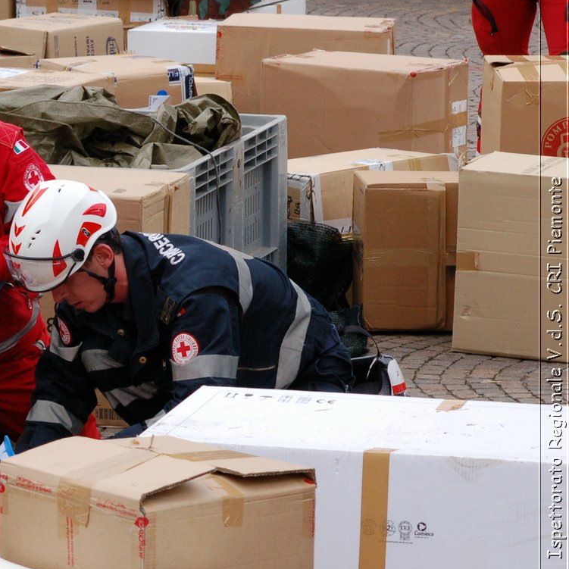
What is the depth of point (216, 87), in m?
15.031
